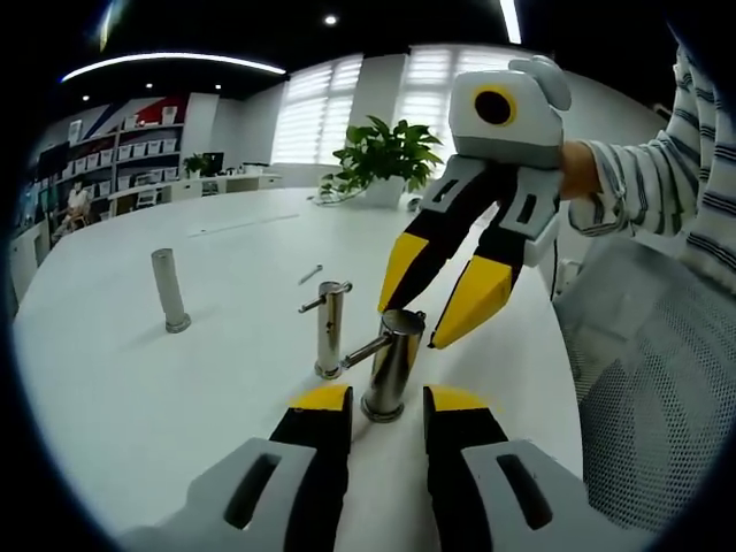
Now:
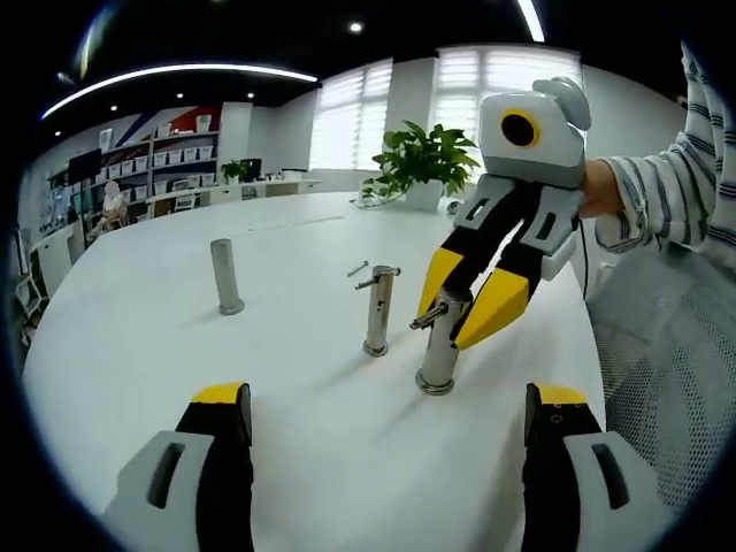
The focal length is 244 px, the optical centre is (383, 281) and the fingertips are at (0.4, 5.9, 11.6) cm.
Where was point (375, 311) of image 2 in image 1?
[324, 333]
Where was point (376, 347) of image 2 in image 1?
[329, 369]
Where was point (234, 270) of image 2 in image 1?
[177, 283]
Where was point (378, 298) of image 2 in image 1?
[327, 319]
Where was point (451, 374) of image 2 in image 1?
[399, 399]
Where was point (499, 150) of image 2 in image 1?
[471, 128]
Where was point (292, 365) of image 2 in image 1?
[238, 391]
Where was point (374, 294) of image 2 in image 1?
[322, 315]
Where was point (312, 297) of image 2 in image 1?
[261, 309]
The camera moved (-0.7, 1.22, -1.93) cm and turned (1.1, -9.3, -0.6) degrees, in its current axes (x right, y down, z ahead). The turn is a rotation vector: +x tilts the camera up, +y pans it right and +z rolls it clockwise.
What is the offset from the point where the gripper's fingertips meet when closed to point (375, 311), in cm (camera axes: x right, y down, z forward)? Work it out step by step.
Match in image 1: (324, 333)
Lens distortion: too large to triangulate
Estimated depth ≈ 15.4 cm
Right of the camera = (x − centre x) × depth ÷ focal length = (375 − 383) × 15.4 ÷ 244 = -0.5 cm
Down from the camera = (y − centre y) × depth ÷ focal length = (311 − 281) × 15.4 ÷ 244 = 1.9 cm
From the fingertips = (right, down, depth) − fingertips = (-0.5, 1.9, 15.4) − (0.4, 5.9, 11.6) = (-0.9, -4.0, 3.8) cm
Between the fingers? no
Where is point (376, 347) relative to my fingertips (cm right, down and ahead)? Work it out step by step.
Match in image 1: (329, 369)
Lens distortion: too large to triangulate
Estimated depth ≈ 16.8 cm
Right of the camera ≈ -0.5 cm
Down from the camera ≈ 4.7 cm
From the fingertips = (right, down, depth) − fingertips = (-0.5, 4.7, 16.8) − (0.4, 5.9, 11.6) = (-0.9, -1.2, 5.2) cm
Between the fingers? no
